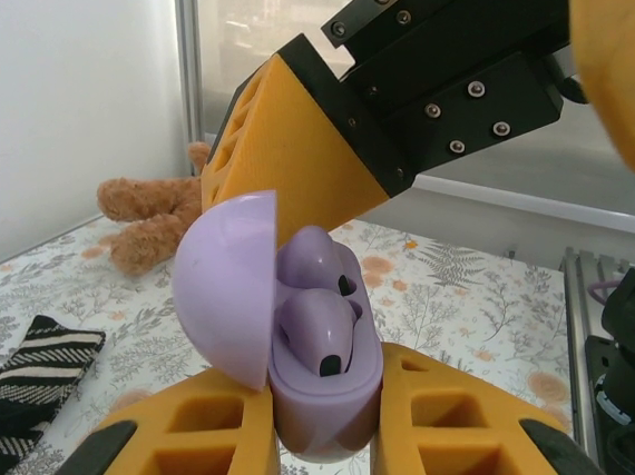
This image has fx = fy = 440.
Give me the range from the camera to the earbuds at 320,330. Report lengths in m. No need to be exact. 0.07 m
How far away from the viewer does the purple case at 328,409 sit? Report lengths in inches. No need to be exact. 3 in
